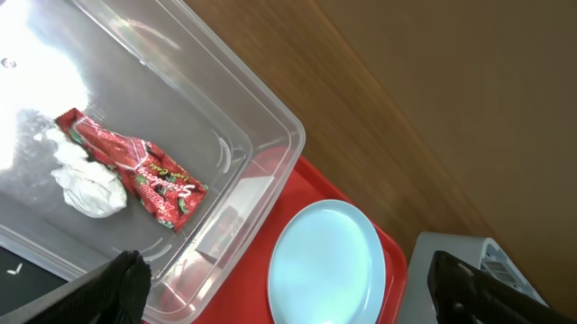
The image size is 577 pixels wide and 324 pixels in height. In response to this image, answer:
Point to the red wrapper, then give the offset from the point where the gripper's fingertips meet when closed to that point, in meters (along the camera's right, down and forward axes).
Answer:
(135,171), offset (-0.137, -0.026, 0.166)

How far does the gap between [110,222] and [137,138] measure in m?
0.08

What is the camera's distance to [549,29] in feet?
1.13

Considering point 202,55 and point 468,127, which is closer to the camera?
point 202,55

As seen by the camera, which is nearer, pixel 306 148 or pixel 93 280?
pixel 93 280

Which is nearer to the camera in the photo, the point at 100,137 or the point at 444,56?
the point at 100,137

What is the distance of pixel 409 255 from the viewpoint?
475 mm

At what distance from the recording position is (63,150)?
228mm

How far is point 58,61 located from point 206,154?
0.15 meters

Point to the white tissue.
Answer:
[90,184]

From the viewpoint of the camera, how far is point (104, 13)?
0.28 meters

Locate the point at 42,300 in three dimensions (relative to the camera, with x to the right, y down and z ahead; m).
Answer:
(-0.053, 0.030, 0.063)

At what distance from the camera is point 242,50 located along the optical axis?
1.201ft

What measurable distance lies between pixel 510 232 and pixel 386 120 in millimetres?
409

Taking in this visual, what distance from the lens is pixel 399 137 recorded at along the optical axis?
1.692ft

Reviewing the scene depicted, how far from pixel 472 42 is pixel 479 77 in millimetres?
57

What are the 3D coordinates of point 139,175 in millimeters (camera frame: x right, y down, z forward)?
(-135, 11, 262)

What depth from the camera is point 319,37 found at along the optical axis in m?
0.45

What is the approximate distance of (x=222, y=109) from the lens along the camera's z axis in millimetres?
322
